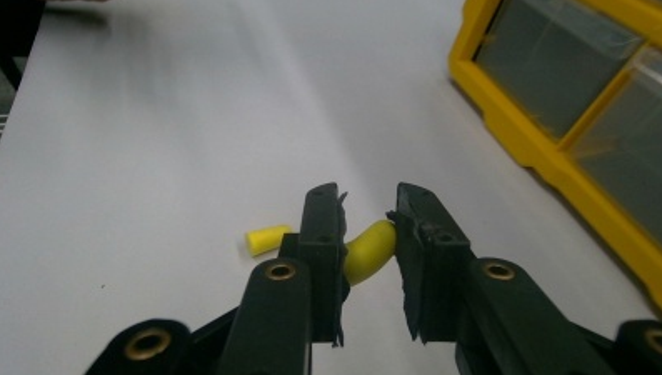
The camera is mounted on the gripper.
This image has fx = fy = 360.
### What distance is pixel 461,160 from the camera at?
0.268m

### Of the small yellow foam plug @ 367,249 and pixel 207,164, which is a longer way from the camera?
Pixel 207,164

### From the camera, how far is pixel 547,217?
0.244m

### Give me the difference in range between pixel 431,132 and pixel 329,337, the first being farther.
0.208m

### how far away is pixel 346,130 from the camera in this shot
0.269m

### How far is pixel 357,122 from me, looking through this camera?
0.277m

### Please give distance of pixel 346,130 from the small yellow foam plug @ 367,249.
0.181m

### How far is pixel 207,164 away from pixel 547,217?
0.228m

